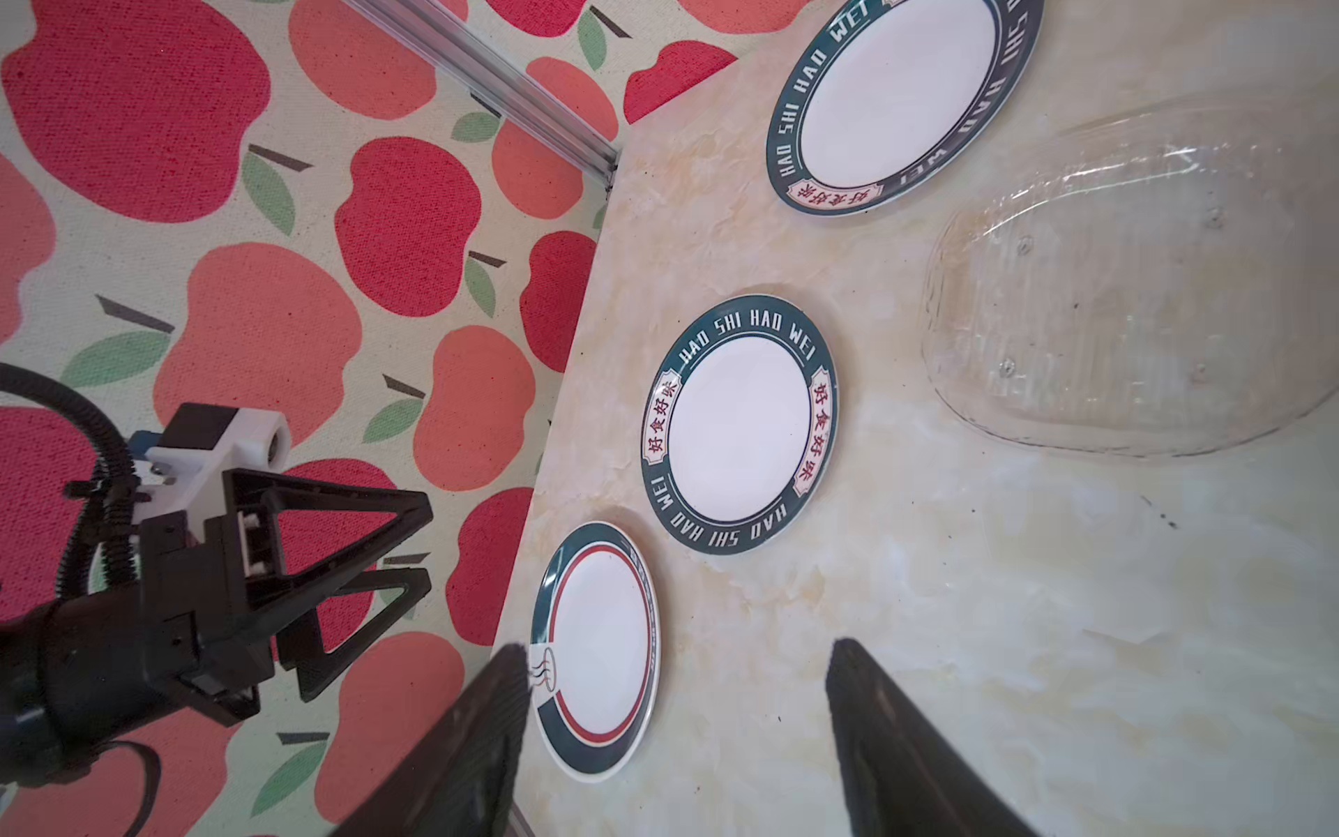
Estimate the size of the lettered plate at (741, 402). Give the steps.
Real size ≈ 17.8 cm
Opposite edges: (711, 553), (768, 295)
Apparent size = √((768 − 711)² + (553 − 295)²) = 264 px
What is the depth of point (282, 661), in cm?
25.8
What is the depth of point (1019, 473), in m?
0.224
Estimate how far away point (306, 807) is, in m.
0.474
